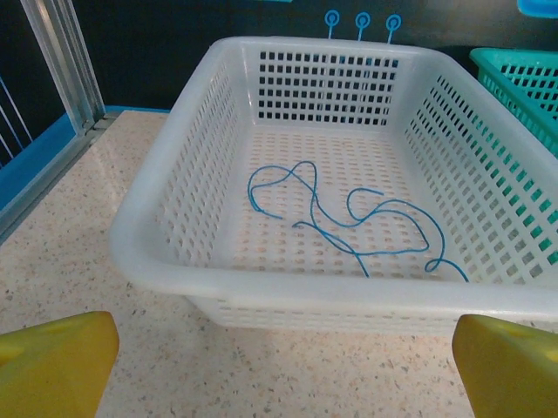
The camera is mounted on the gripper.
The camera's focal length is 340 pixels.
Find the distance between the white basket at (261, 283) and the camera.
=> around 5.6 inches
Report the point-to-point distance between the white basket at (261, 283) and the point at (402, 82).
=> around 13.9 inches
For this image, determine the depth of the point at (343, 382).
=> around 8.4 inches
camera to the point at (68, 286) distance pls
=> around 10.1 inches
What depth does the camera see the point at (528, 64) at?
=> around 15.9 inches
